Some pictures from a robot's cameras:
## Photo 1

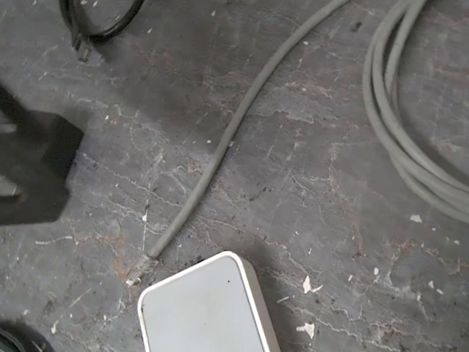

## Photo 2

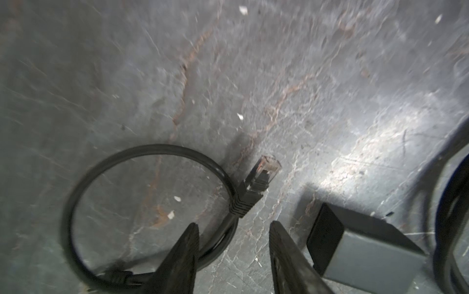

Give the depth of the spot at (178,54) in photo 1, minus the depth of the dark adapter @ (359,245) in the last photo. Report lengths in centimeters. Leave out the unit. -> 22.5
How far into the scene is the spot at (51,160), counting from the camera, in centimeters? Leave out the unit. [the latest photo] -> 12.2
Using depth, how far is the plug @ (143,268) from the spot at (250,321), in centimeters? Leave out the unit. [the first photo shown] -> 9.4
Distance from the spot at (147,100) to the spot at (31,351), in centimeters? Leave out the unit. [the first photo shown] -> 18.9
